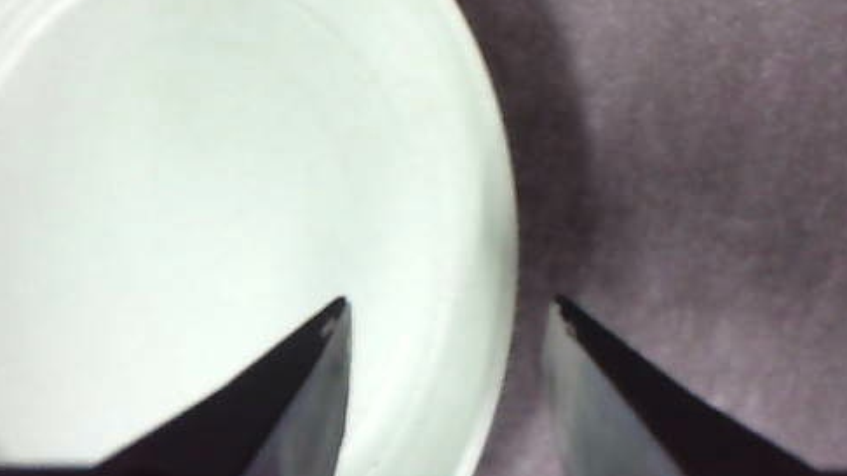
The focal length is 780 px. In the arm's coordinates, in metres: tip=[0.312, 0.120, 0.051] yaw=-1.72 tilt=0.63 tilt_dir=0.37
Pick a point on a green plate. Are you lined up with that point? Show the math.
Green plate: pixel (178, 170)
Spot straight below the gripper: (493, 313)
Error right in the image ≈ -0.091 m
Error up in the image ≈ 0.036 m
Image right, in the arm's axes = (cos(yaw), sin(yaw)) = (cos(-1.72), sin(-1.72)) = (-0.149, -0.989)
Image up, in the arm's axes = (-sin(yaw), cos(yaw)) = (0.989, -0.149)
Move = error right · image right + error up · image up = -0.091 · (-0.149, -0.989) + 0.036 · (0.989, -0.149) = (0.049, 0.085) m
Target = tip + move = (0.312, 0.120) + (0.049, 0.085) = (0.361, 0.205) m
Distance to move = √(0.049² + 0.085²) = 0.098 m
Lined up (within 0.02 m)? 0.098 ≥ 0.02, so no
